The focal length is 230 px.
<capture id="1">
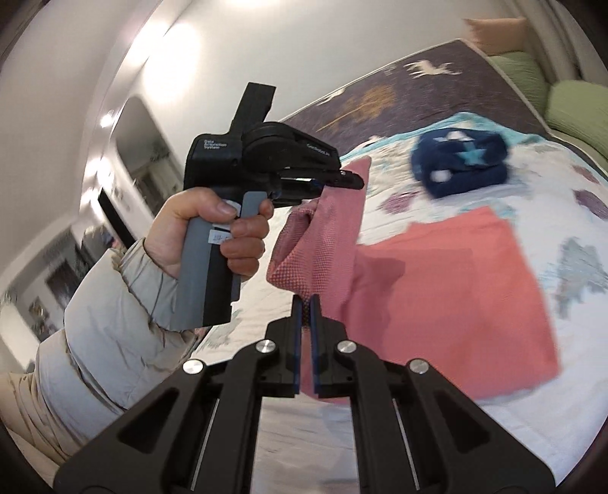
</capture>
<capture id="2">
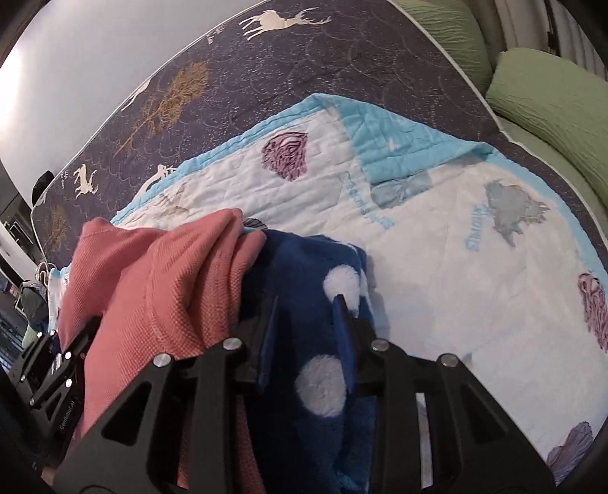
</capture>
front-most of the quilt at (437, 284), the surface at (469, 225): The quilt at (437, 284)
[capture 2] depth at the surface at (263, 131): 43.3 centimetres
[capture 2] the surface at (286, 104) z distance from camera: 44.3 centimetres
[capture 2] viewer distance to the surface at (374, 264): 21.8 centimetres
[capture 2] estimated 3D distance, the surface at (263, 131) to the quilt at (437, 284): 41.6 centimetres
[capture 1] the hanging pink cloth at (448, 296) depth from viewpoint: 20.7 centimetres
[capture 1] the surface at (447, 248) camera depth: 26.7 centimetres
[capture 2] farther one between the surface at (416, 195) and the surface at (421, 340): The surface at (416, 195)
